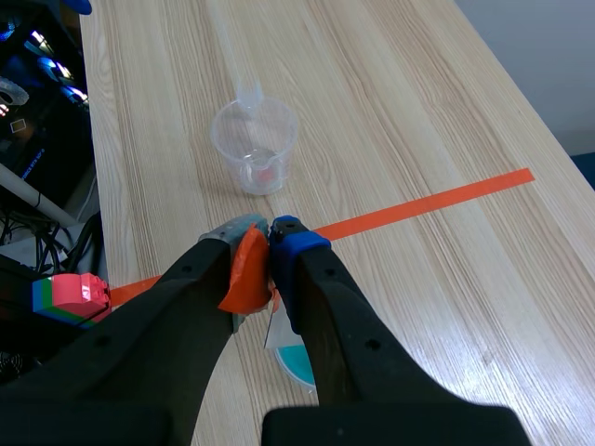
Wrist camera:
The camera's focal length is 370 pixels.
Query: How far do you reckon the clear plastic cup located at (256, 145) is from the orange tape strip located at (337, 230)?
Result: Estimated: 158 mm.
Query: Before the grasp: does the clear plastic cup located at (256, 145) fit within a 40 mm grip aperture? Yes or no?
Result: no
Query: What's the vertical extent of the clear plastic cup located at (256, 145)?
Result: It stands 89 mm high.
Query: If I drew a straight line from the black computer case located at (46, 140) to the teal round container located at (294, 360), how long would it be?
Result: Roughly 1147 mm in a straight line.
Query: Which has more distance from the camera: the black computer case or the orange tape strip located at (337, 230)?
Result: The black computer case is further.
